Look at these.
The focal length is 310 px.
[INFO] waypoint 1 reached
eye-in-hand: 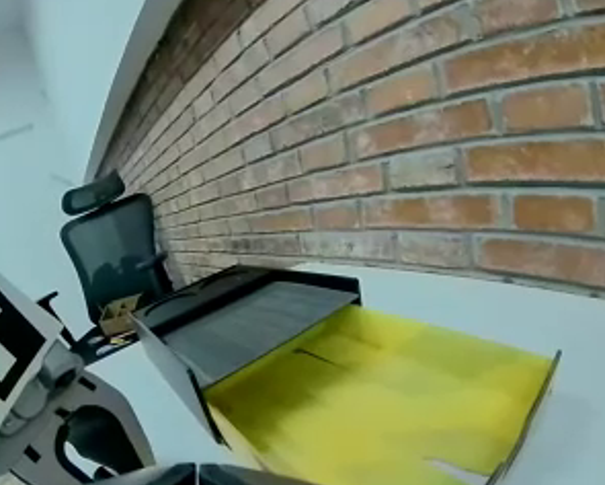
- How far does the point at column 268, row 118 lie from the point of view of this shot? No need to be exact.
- 672 millimeters.
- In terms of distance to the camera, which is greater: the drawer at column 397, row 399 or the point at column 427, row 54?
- The point at column 427, row 54.
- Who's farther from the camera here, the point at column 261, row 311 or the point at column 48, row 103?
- The point at column 48, row 103.
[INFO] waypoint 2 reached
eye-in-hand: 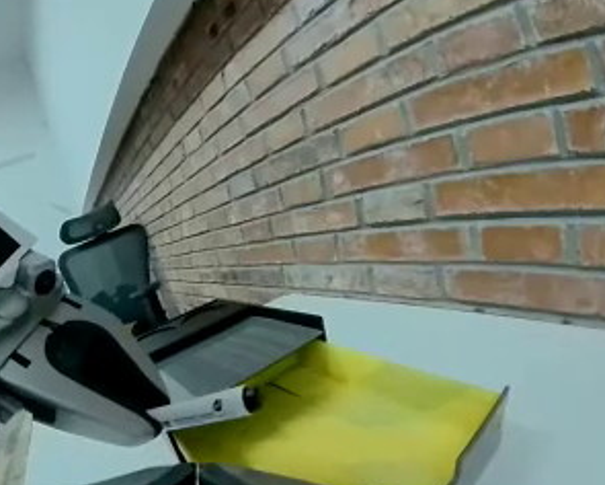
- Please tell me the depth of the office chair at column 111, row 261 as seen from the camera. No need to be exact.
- 1311 millimeters.
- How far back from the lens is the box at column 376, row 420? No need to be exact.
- 259 millimeters.
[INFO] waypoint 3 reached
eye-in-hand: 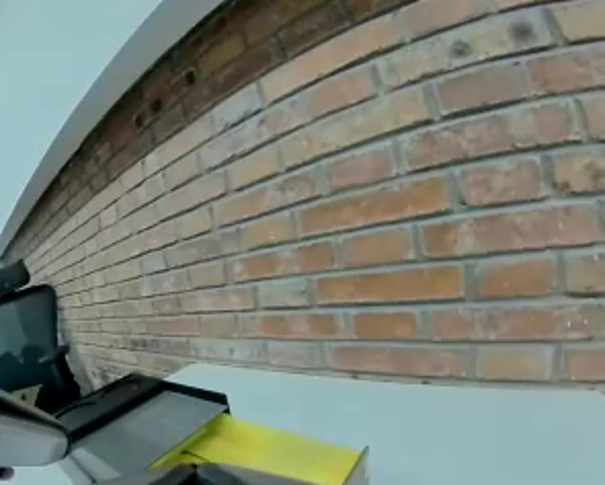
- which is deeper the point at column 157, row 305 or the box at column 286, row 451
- The point at column 157, row 305.
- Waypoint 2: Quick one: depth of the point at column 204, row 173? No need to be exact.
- 864 millimeters.
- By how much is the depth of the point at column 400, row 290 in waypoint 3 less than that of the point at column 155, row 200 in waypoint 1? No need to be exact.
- 905 millimeters.
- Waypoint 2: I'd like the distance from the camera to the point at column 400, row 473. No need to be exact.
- 196 millimeters.
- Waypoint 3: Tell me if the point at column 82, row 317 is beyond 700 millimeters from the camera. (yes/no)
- Yes.
